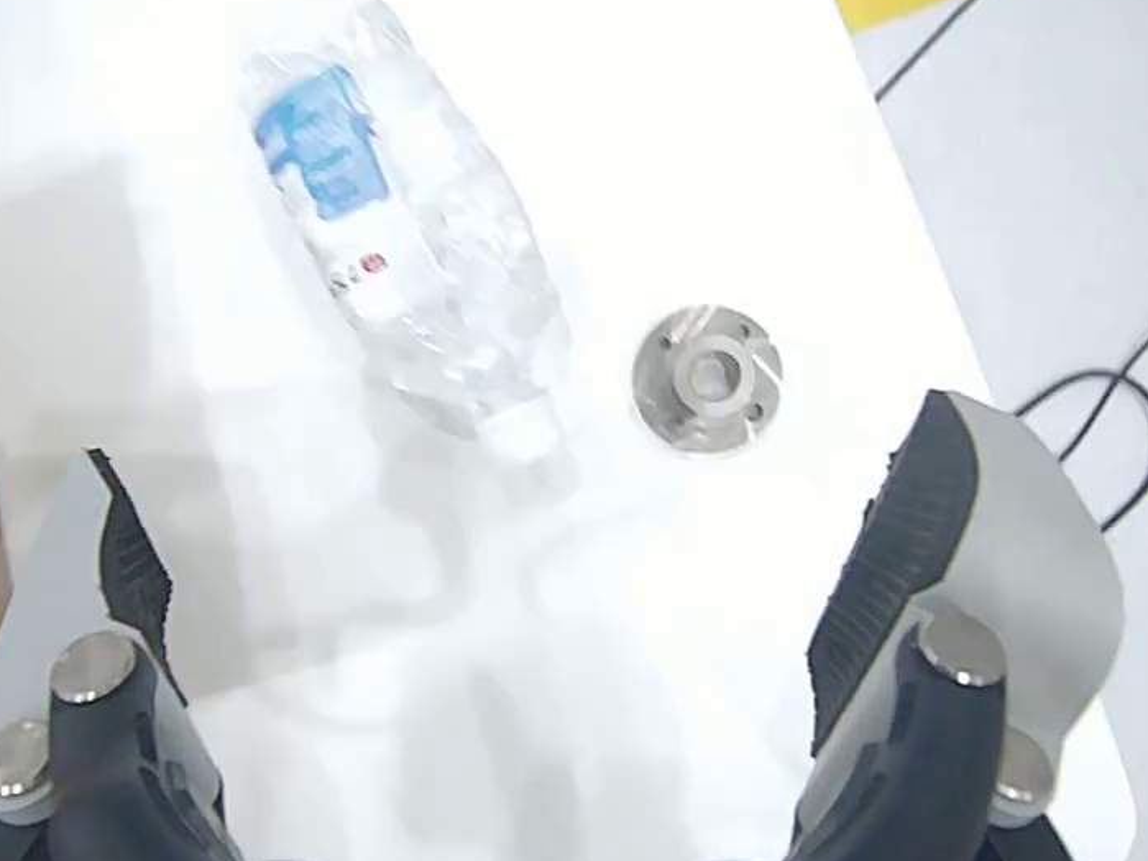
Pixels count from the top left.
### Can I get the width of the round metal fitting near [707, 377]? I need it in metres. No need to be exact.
0.06 metres.

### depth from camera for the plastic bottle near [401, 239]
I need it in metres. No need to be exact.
0.27 metres.

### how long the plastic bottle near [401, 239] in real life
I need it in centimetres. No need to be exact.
22 centimetres.

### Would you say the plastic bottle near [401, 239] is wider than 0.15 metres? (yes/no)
No.

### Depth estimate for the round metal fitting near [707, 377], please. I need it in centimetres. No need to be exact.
31 centimetres.

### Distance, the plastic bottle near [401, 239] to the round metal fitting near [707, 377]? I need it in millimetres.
126 millimetres.

